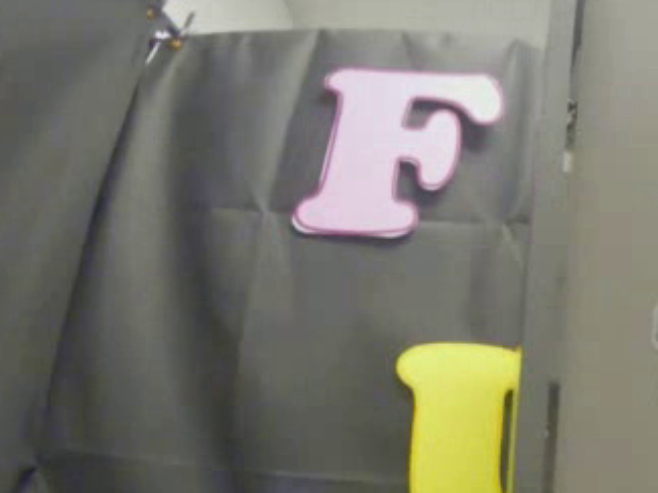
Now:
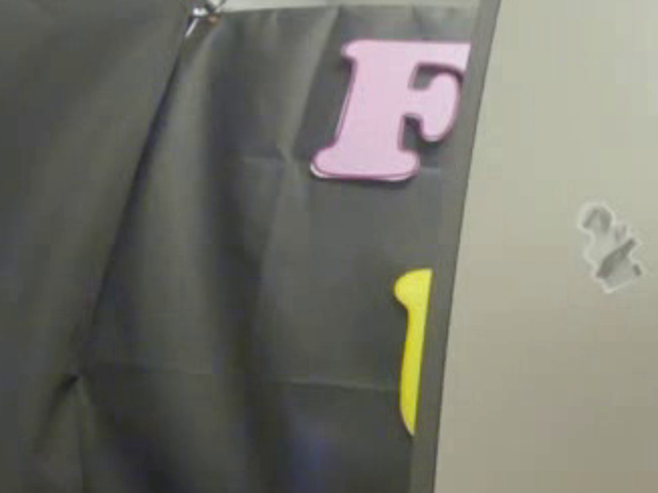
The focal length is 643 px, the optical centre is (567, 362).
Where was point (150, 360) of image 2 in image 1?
[117, 449]
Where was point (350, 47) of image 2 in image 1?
[333, 78]
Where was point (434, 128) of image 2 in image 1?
[434, 175]
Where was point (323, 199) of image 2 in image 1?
[308, 258]
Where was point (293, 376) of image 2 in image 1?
[285, 469]
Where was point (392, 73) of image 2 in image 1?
[383, 109]
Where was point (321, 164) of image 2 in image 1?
[304, 217]
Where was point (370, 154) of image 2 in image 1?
[360, 205]
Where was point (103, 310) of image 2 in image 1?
[61, 388]
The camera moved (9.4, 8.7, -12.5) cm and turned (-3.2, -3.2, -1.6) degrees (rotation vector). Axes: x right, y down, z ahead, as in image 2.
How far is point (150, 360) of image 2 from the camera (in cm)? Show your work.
In image 1: (117, 449)
Lens distortion: too large to triangulate
Depth ≈ 93.7 cm
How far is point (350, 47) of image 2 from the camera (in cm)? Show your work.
In image 1: (333, 78)
Lens distortion: too large to triangulate
Depth ≈ 111.6 cm
